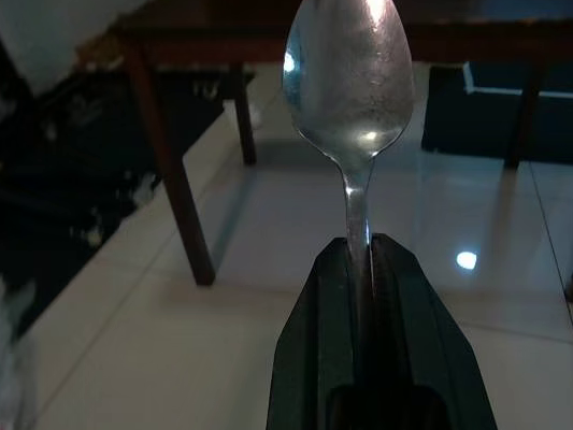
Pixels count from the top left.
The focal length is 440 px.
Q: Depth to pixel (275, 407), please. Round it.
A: 0.07 m
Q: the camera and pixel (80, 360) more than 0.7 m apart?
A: yes
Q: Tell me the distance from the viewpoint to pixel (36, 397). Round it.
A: 0.93 m
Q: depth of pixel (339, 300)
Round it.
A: 0.08 m
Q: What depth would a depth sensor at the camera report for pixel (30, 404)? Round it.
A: 0.92 m
